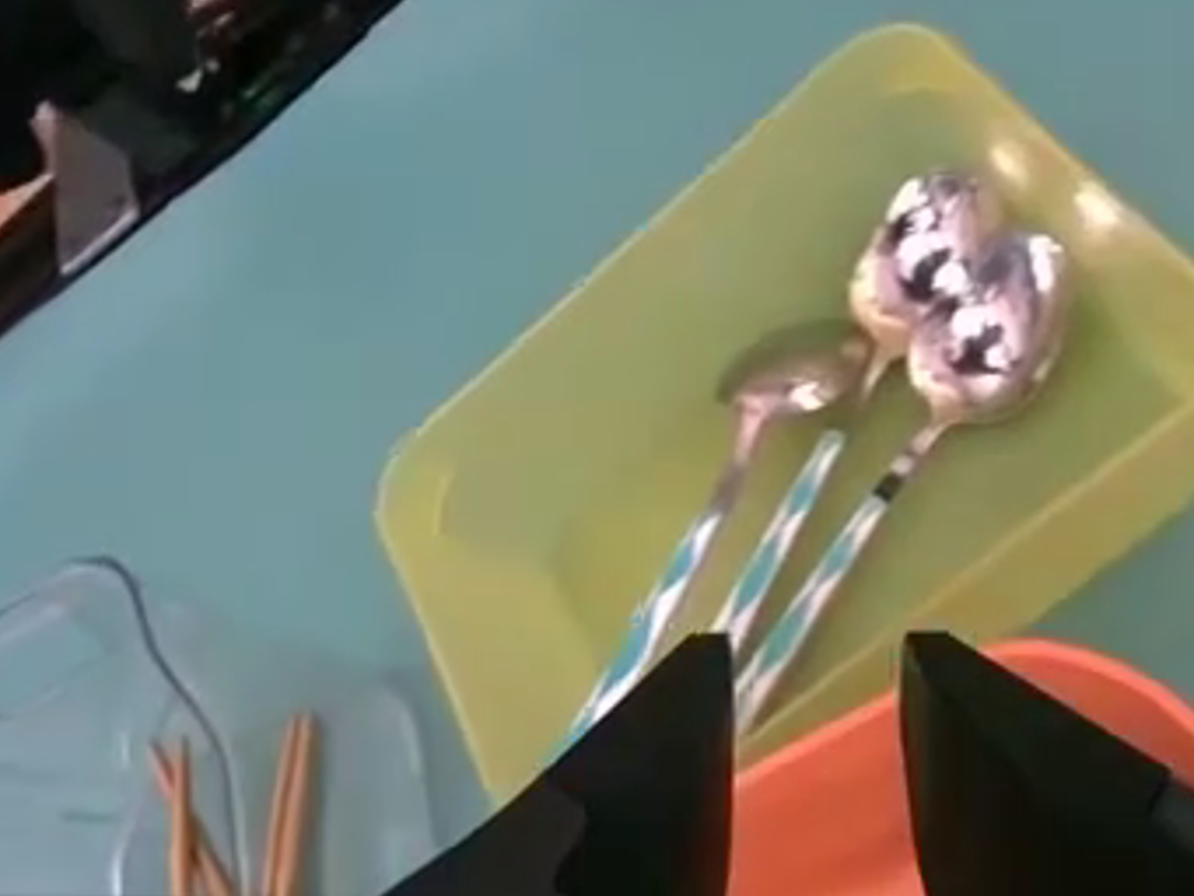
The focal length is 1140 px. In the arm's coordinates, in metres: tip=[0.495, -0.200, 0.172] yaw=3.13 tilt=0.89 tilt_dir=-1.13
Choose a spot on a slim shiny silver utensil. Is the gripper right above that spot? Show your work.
Slim shiny silver utensil: at (793, 376)
Going straight down, the gripper lands at: (1126, 853)
Error right in the picture: about -0.062 m
Error up in the picture: about 0.122 m
Picture right, in the arm's axes = (cos(yaw), sin(yaw)) = (cos(3.13), sin(3.13)) = (-1.000, 0.012)
Picture up, in the arm's axes = (-sin(yaw), cos(yaw)) = (-0.012, -1.000)
Move = error right * picture right + error up * picture up = -0.062 * (-1.000, 0.012) + 0.122 * (-0.012, -1.000) = (0.061, -0.123) m
New position = tip + move = (0.495, -0.200) + (0.061, -0.123) = (0.556, -0.323) m
Distance to move = sqrt(0.061^2 + (-0.123)^2) = 0.137 m
Lined up (within 0.02 m)? 0.137 >= 0.02, so no
